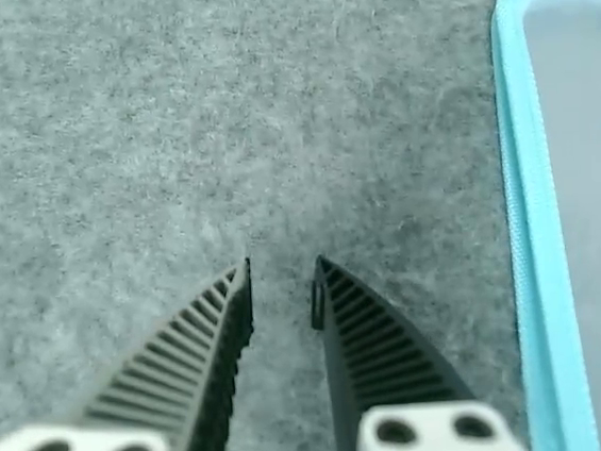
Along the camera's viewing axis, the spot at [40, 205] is 18 cm out.
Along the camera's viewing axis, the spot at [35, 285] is 17 cm out.
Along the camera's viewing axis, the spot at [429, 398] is 8 cm out.
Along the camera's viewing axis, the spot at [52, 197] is 18 cm out.
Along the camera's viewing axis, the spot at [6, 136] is 19 cm out.
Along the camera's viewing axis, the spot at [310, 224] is 18 cm out.
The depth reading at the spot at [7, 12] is 21 cm.
